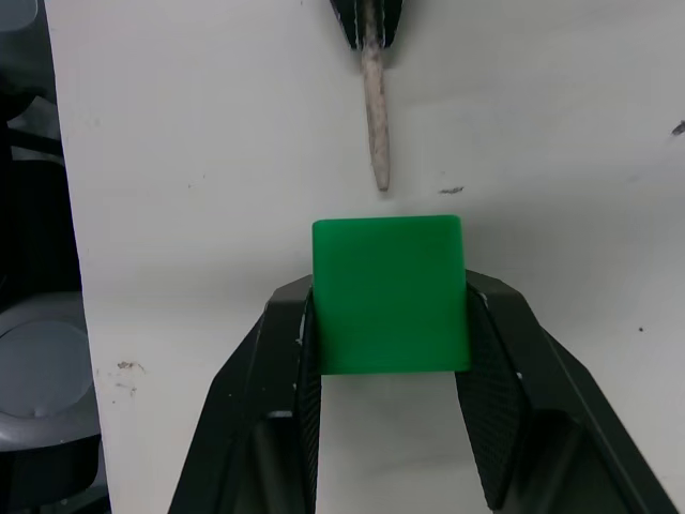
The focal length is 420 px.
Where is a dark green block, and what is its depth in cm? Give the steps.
Position in the image: (389, 273)
Edges: (387, 219), (393, 372)
Size in the image = sqrt((393 - 387)^2 + (372 - 219)^2) = 153 px
True size: about 2.8 cm
Distance = focal length * true size / size in the image = 420 * 2.8 / 153 = 7.7 cm
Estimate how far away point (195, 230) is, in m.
0.11
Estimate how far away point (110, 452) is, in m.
0.10
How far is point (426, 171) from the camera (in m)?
0.11
